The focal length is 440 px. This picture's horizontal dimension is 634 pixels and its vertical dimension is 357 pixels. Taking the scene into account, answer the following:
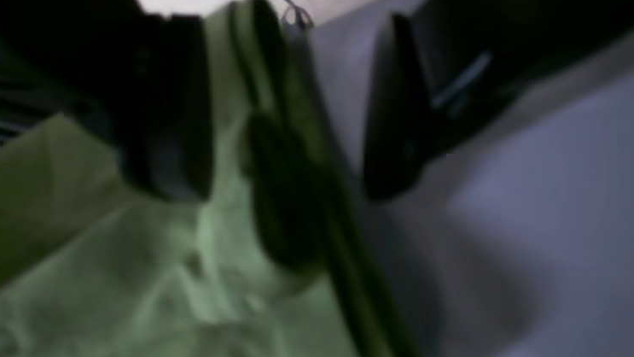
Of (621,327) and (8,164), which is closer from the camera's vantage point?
(621,327)

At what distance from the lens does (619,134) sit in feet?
0.374

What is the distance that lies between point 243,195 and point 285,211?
0.012 metres

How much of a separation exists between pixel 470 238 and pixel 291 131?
5.5cm

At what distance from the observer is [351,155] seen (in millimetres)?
131

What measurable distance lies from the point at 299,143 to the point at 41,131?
4.74 inches

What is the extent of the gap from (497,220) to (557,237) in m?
0.013

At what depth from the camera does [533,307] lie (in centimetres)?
11.7

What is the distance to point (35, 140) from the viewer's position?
17.7 cm

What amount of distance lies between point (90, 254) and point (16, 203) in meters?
0.070

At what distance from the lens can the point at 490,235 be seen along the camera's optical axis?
0.398 ft

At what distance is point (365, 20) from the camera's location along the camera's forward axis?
5.24 inches

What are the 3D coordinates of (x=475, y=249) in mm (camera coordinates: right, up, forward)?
(41, -18, 122)

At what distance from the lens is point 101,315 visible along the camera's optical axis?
142 mm

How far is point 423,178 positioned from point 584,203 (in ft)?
0.116

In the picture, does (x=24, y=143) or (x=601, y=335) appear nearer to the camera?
(x=601, y=335)

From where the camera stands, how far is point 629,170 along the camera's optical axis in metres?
0.112

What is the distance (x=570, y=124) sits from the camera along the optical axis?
11.7 cm

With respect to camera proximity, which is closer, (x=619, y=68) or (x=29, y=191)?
(x=619, y=68)

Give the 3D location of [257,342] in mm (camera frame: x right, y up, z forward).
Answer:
(-16, -43, 123)

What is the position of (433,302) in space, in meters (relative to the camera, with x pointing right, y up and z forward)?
(0.030, -0.032, 0.125)
